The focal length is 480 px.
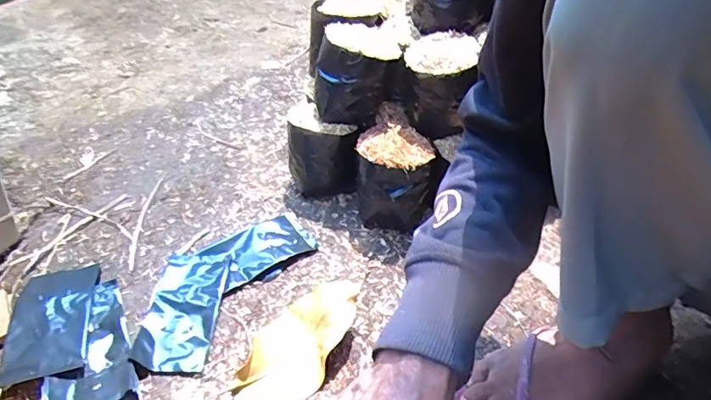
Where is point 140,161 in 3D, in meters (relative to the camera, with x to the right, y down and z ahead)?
(-0.323, -0.058, 0.727)

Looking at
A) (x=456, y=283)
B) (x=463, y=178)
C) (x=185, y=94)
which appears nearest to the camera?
(x=456, y=283)

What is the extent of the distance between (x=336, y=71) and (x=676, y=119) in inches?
16.71

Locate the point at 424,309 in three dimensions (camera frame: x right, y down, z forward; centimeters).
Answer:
(4.5, 7.2, 31.8)

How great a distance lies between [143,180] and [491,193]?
1.747ft

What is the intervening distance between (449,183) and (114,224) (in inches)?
18.19

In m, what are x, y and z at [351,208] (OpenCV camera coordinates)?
(-0.005, 0.011, 0.658)

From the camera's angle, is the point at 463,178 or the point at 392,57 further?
the point at 392,57

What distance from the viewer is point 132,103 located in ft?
2.74

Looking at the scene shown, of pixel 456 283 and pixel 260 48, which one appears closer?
pixel 456 283

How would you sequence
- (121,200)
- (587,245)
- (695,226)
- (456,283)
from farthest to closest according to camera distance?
(121,200) → (456,283) → (587,245) → (695,226)

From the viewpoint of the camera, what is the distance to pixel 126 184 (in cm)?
69.1

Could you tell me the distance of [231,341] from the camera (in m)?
0.51

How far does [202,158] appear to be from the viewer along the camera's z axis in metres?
0.73

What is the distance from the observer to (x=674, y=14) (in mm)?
171

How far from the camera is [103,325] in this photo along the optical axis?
19.61 inches

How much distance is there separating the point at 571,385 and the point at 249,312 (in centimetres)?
33.1

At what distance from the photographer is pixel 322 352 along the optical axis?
19.06 inches

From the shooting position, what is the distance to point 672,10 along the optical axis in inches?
6.72

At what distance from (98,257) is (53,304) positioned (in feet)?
0.31

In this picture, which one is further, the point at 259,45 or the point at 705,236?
the point at 259,45

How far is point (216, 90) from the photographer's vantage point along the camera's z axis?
2.866 feet

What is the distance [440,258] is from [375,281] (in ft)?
0.82
